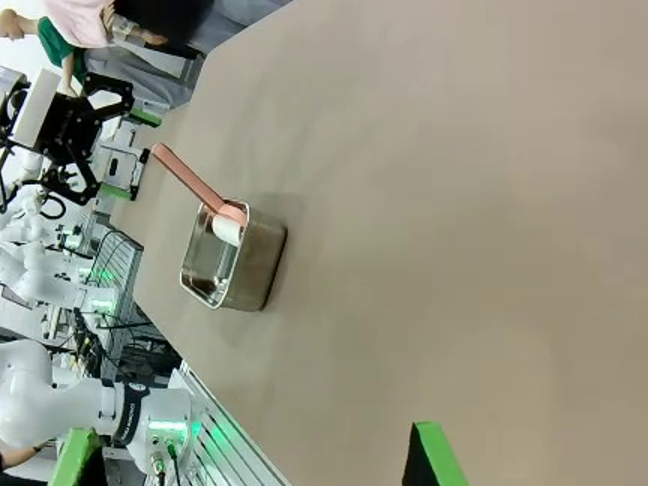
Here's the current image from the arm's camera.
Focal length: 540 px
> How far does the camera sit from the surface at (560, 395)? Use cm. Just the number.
28.8
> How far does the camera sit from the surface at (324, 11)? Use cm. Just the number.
70.6
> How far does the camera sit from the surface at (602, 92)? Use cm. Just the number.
31.7
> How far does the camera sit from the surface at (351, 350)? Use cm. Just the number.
46.4
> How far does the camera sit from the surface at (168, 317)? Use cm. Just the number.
89.9
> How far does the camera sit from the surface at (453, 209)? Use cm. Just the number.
40.9
